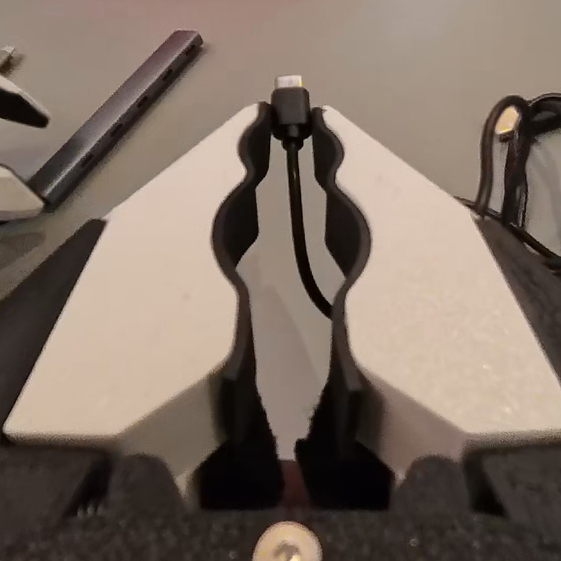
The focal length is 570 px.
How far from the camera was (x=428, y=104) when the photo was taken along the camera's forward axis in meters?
0.24

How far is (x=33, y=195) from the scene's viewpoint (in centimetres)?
23.1

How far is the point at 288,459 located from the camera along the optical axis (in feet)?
0.61

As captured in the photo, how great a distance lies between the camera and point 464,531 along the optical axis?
0.06 meters

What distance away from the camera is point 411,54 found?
0.850ft

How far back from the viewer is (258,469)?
186 mm
